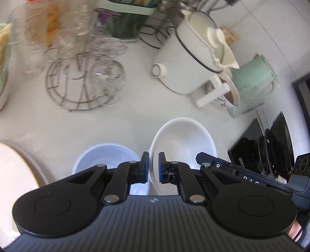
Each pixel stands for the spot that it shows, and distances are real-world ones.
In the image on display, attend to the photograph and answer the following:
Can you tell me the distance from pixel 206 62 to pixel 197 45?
4.6 cm

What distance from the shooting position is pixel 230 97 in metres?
0.496

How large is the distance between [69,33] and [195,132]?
0.277 meters

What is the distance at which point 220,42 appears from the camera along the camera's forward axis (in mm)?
293

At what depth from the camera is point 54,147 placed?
21.4 cm

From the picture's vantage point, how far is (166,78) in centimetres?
38.2

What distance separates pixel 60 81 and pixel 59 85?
0.011 m

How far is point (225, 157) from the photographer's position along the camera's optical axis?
435mm

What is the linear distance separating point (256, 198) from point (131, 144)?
26.3cm

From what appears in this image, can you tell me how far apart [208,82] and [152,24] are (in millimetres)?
314

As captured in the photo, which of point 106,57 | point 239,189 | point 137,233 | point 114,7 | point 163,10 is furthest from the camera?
point 163,10

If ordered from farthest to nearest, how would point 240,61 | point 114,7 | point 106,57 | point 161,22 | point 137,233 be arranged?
1. point 240,61
2. point 161,22
3. point 114,7
4. point 106,57
5. point 137,233

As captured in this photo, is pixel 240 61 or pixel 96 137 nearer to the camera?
pixel 96 137

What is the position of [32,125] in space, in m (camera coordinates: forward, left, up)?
(0.202, 0.229, -0.007)

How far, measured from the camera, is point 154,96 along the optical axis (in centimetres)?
37.2

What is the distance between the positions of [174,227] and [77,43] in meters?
0.305

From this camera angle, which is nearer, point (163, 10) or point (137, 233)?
point (137, 233)

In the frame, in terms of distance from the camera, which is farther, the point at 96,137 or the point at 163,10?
the point at 163,10

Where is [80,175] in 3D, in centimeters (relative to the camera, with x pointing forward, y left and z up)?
(7.8, 4.6, -3.3)

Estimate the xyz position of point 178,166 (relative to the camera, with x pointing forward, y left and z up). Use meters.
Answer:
(0.105, -0.017, -0.033)

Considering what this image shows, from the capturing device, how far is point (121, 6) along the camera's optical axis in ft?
0.829

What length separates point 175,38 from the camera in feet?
1.013

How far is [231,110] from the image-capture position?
533mm
